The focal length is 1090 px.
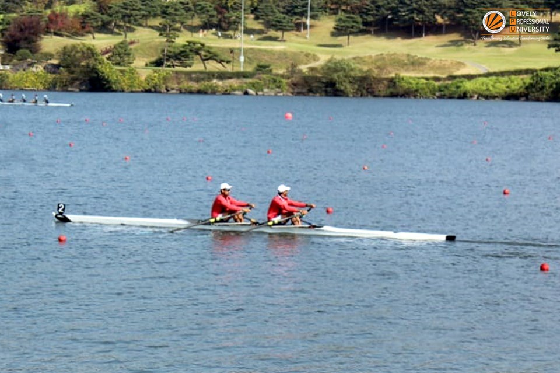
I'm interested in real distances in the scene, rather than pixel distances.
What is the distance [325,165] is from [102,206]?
20.2 meters

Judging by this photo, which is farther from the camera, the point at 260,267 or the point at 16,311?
the point at 260,267

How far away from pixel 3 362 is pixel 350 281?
35.9 ft

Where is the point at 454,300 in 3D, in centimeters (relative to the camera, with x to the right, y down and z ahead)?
(464, 303, 2898)

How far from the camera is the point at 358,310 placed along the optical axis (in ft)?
91.1

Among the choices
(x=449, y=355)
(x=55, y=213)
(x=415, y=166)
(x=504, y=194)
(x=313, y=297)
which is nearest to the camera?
(x=449, y=355)

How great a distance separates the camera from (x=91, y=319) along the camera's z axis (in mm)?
26344

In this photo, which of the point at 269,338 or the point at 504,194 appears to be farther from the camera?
the point at 504,194

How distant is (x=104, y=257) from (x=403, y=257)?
9.21 meters

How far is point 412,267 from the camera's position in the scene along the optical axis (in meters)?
32.6

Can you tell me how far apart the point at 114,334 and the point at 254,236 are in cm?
1181

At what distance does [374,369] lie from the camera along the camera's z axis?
2344 cm

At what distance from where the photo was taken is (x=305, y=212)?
119 feet

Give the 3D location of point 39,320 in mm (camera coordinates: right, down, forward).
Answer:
(-5780, 3223, 26125)

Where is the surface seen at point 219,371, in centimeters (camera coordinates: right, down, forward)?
(-128, 392, 2303)

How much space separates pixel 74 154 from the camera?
207 feet

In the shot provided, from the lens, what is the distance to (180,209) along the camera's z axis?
43438 mm

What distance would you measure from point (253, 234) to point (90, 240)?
214 inches

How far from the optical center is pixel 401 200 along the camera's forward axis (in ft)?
154

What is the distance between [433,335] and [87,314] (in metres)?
8.44

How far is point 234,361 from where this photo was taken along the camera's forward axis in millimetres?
23688

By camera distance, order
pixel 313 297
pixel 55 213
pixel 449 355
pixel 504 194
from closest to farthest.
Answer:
pixel 449 355
pixel 313 297
pixel 55 213
pixel 504 194

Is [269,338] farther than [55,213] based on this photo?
No
